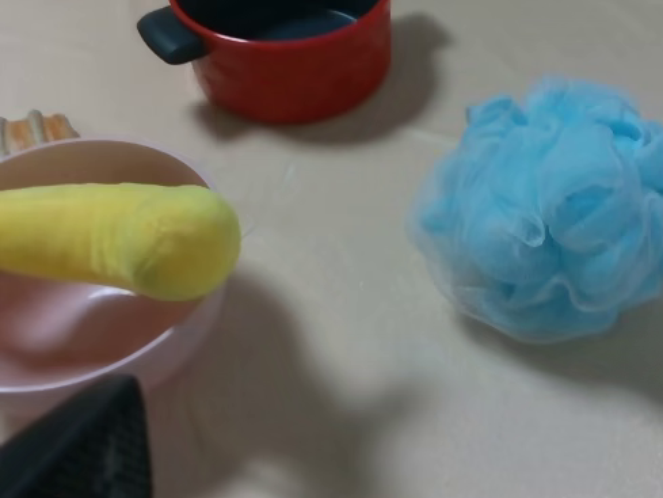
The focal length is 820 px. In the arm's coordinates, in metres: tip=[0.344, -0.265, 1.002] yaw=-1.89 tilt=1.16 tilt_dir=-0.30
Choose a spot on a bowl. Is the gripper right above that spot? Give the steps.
Bowl: pixel (68, 337)
Spot straight below the gripper: below the image
Error right in the image ≈ -0.195 m
Error up in the image ≈ 0.198 m
Image right, in the arm's axes = (cos(yaw), sin(yaw)) = (cos(-1.89), sin(-1.89)) = (-0.314, -0.949)
Image up, in the arm's axes = (-sin(yaw), cos(yaw)) = (0.949, -0.314)
Move = error right × image right + error up × image up = -0.195 × (-0.314, -0.949) + 0.198 × (0.949, -0.314) = (0.249, 0.123) m
Target = tip + move = (0.344, -0.265) + (0.249, 0.123) = (0.593, -0.142) m
Distance to move = √(0.249² + 0.123²) = 0.278 m
Lined up (within 0.02 m)? 0.278 ≥ 0.02, so no
